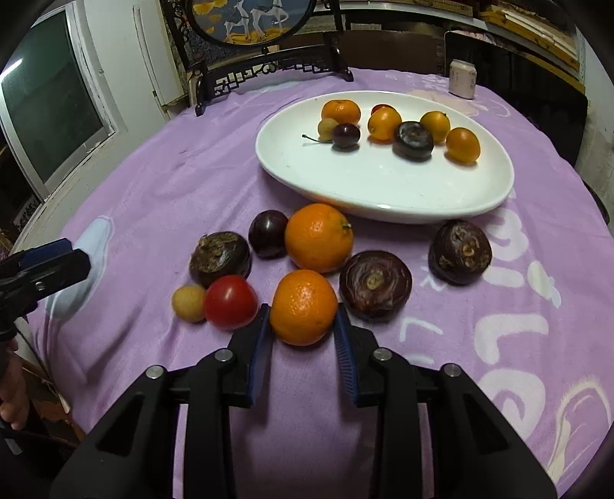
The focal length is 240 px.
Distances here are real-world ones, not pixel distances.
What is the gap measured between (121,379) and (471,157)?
1.132ft

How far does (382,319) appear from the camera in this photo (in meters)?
0.112

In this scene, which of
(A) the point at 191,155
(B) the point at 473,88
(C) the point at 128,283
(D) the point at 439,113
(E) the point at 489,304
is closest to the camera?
(E) the point at 489,304

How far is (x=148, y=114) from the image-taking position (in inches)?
39.69

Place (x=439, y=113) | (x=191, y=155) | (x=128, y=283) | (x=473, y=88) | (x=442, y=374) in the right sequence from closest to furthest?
(x=442, y=374) → (x=128, y=283) → (x=439, y=113) → (x=191, y=155) → (x=473, y=88)

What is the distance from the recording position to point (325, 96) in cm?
26.8

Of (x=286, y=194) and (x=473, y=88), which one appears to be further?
(x=473, y=88)

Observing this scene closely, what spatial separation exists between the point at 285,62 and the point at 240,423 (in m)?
0.670

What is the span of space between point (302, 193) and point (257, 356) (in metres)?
0.104

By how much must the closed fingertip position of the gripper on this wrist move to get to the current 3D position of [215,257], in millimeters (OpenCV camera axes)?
(-55, -32, 8)

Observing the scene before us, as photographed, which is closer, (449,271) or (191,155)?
(449,271)

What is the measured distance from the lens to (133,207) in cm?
23.3

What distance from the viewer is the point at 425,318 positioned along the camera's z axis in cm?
11.8

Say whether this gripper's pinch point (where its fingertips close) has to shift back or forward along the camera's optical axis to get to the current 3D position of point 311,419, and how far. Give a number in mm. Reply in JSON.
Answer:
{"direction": "back", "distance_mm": 36}

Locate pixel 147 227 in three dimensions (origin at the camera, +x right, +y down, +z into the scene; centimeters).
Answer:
(-15.9, -2.4, 20.1)

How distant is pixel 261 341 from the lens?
8.8 cm

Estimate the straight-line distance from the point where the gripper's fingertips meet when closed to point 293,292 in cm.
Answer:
3.1

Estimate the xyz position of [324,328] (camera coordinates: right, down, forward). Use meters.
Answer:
(0.009, 0.035, 0.102)

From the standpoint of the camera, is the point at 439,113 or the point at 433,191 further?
the point at 439,113

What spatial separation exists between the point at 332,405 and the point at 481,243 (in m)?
0.123

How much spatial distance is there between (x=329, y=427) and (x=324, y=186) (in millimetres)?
169

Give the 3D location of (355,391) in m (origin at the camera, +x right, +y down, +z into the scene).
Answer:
(0.016, 0.044, 0.063)

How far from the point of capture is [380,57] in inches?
32.58

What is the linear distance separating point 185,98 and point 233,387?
1722 mm

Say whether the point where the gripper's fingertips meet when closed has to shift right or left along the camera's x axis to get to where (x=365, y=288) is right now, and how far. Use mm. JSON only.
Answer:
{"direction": "right", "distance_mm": 30}

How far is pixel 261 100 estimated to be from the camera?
41.5 centimetres

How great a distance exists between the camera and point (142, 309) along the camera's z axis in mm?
146
